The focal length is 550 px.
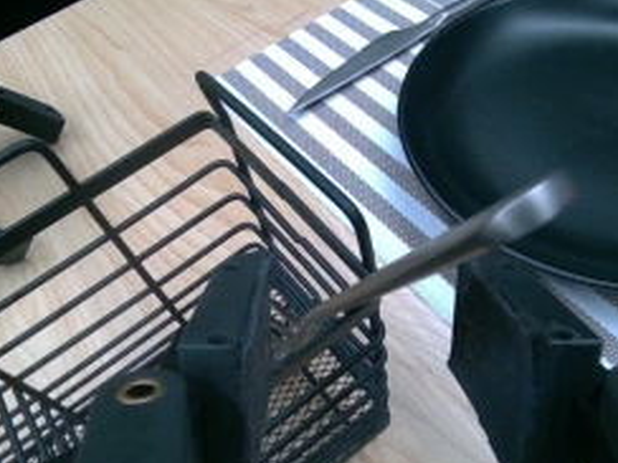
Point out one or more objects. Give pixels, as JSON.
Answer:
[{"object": "utensil handle", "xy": [441, 249]}]

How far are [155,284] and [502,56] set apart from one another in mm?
241

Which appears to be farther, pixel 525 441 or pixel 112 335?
pixel 112 335

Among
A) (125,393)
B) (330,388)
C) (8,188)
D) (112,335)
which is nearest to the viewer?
(125,393)

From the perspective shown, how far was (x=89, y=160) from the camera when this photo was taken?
34.6cm

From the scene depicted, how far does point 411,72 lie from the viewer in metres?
0.303

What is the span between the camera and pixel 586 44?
31.7 centimetres

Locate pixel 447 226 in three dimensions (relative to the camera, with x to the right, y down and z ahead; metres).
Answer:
(0.069, -0.002, 0.274)

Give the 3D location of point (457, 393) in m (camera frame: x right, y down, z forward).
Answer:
(0.062, 0.068, 0.226)

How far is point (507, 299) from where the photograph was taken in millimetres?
80

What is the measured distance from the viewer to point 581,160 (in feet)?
0.904

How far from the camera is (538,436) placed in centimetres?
7.3

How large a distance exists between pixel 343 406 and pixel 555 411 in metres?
0.160

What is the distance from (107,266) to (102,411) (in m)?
0.247

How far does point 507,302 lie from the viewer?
80 millimetres

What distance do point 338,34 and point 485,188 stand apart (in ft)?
0.562

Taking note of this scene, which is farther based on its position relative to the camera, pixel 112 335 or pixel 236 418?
pixel 112 335

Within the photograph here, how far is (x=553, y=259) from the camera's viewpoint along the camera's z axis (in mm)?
227
